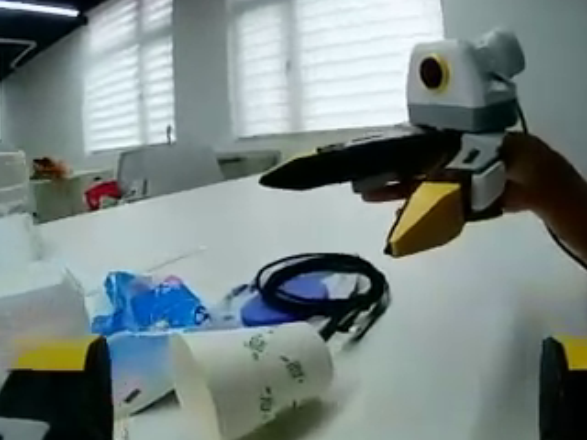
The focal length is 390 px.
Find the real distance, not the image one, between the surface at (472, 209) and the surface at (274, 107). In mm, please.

2662 millimeters.

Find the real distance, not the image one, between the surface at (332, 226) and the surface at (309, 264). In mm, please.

252 millimeters.

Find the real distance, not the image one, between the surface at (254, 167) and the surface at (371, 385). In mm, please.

2344 millimeters.

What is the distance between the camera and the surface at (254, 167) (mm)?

2527 millimeters.

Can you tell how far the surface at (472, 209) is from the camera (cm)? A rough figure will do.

22 centimeters.

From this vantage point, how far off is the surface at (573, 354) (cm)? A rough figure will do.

7 centimeters.

